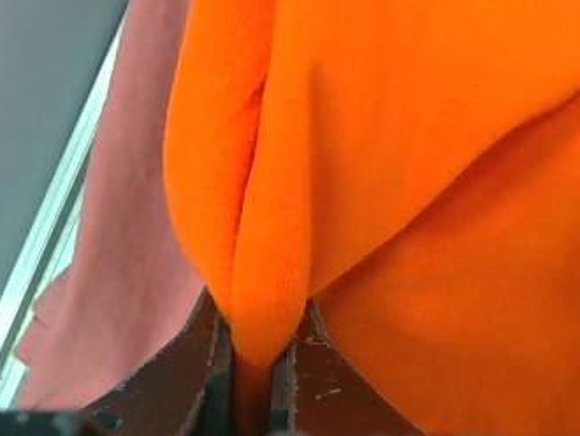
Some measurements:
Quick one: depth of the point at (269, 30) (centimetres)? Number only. 11.4
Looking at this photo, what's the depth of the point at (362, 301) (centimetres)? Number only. 15.8
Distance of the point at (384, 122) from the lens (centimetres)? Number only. 13.4
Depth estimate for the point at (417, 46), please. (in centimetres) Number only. 13.6
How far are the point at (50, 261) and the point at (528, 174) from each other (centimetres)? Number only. 19.9
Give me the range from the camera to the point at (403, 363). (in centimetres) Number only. 15.9
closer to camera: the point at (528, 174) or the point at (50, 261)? point at (528, 174)
